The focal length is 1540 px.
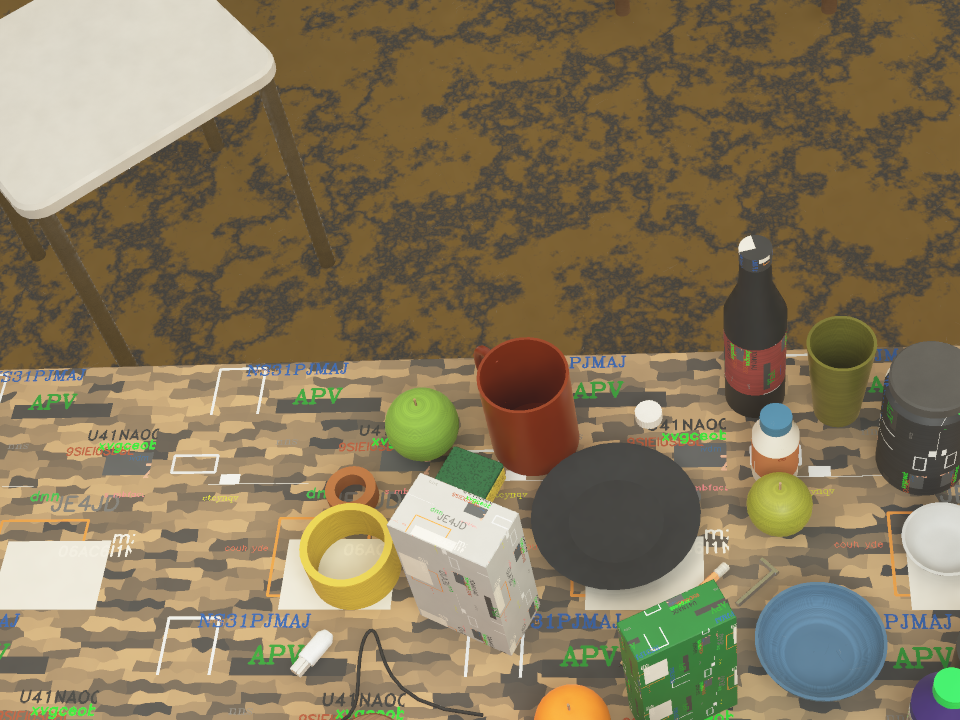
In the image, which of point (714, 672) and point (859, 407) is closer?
point (714, 672)

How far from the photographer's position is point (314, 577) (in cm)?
145.9

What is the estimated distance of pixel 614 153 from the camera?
270.0cm

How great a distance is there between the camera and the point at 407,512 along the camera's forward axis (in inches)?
52.71

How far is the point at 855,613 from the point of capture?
139.2 centimetres

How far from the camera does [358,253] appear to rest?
2647 millimetres

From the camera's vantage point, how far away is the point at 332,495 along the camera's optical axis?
5.070 feet

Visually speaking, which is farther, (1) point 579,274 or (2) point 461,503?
(1) point 579,274

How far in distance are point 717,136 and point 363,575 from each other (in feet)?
4.817

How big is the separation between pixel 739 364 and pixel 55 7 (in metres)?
1.427

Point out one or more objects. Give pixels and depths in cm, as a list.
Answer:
- box (465, 562): 131.1 cm

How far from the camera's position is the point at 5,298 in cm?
270.2

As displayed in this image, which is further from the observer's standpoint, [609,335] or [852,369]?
[609,335]

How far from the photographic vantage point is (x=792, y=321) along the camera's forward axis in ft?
7.988

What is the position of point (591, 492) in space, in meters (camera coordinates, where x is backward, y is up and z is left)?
(-1.522, -0.131, -0.110)

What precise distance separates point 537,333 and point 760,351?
104.7cm

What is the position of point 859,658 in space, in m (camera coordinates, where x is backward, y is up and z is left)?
(-1.379, -0.267, -0.340)

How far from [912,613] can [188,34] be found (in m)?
1.451
